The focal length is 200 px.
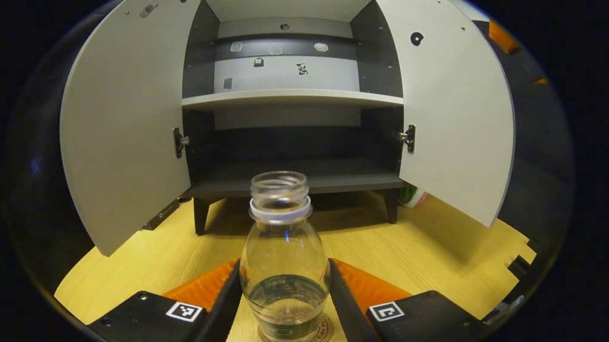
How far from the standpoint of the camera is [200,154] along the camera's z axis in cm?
39.7

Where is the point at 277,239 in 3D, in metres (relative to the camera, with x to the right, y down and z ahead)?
(-0.014, 0.040, 0.093)

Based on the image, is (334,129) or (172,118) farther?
(334,129)

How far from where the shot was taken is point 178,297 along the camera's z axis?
64 mm

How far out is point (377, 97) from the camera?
0.343 metres

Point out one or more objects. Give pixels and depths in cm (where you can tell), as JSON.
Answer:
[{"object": "clear uncapped bottle", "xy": [284, 261]}, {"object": "grey cabinet", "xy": [289, 99]}, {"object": "pale wooden worktop", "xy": [431, 250], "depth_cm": 31.4}, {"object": "round coaster", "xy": [322, 333]}]

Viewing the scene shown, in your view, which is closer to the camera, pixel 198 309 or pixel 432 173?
pixel 198 309

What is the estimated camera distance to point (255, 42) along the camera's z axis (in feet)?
1.632

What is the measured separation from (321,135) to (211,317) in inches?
22.88

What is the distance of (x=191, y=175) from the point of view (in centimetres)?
33.6

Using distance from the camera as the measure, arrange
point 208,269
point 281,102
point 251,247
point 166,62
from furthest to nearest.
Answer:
point 281,102, point 208,269, point 166,62, point 251,247

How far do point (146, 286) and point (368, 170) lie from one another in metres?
0.552

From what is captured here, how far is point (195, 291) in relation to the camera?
0.241 ft

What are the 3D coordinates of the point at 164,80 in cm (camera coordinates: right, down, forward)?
(-21.4, -16.9, 21.4)

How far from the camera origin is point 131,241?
294 millimetres

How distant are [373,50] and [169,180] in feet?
2.070

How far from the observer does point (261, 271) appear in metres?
0.091

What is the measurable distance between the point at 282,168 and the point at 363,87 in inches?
16.24
